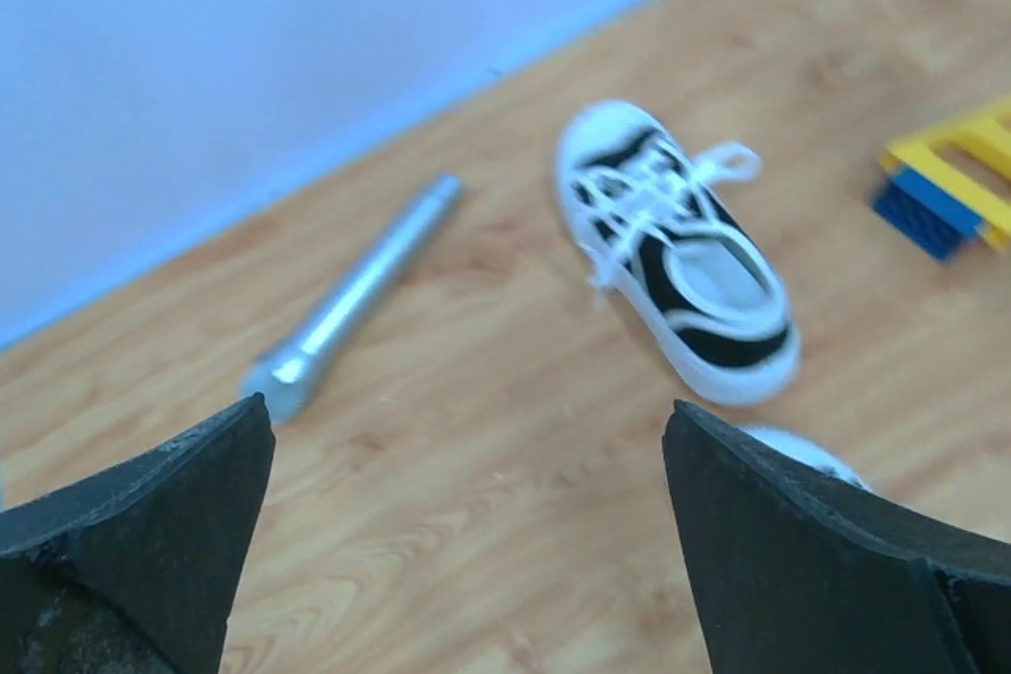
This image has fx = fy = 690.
Q: A person facing the same way as the camera: which side of the blue block at (937, 223) is the shoe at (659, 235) on for them, right or left?
A: Left.
Q: Told to pick the object farther right in the photo, which should the robot choose: the shoe or the blue block at (937, 223)?
A: The blue block.
